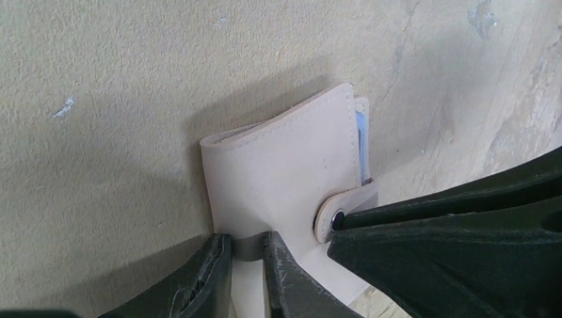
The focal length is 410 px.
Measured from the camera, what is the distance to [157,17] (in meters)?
0.118

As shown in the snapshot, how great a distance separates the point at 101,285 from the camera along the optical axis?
12.6 centimetres

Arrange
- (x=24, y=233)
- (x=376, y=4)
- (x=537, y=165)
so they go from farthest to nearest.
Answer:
(x=376, y=4)
(x=537, y=165)
(x=24, y=233)

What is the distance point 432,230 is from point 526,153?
27.5 centimetres

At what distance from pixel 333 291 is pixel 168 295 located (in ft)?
0.394

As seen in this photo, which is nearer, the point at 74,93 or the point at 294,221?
the point at 74,93

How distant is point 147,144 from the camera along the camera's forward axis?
0.125m

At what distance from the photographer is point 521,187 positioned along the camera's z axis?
133 millimetres

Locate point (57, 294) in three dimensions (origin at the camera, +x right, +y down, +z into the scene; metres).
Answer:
(-0.067, 0.041, 0.117)

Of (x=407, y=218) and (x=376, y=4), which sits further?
(x=376, y=4)

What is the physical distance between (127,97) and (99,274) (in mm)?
56

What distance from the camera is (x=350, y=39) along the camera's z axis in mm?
174

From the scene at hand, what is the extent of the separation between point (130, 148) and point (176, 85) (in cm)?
2.4

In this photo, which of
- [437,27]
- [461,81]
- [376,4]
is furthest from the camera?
[461,81]

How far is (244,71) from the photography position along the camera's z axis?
0.466 ft

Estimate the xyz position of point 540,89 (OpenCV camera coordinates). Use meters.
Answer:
(0.211, -0.056, 0.336)

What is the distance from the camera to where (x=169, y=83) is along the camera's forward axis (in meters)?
0.125

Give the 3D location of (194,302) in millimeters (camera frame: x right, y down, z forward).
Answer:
(-18, 29, 80)

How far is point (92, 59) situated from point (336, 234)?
10.5 centimetres

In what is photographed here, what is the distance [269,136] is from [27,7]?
7.8 centimetres

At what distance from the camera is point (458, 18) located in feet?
0.742

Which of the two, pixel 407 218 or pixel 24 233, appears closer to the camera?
pixel 24 233

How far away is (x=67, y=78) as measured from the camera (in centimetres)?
10.6
